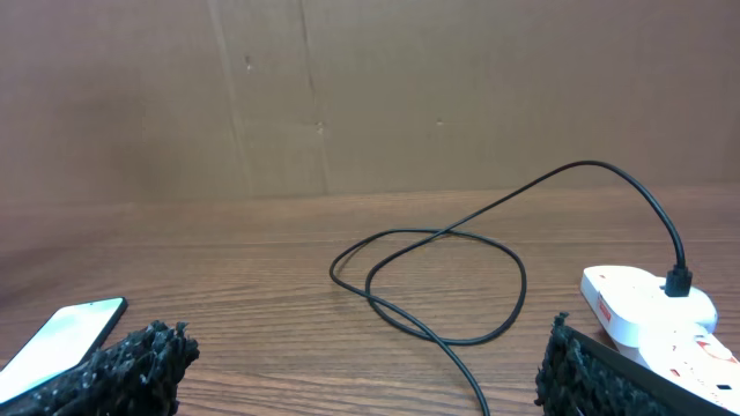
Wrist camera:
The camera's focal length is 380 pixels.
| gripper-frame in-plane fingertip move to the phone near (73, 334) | 0.297 m to the left, 0.202 m down. |
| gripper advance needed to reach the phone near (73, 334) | 0.213 m. |
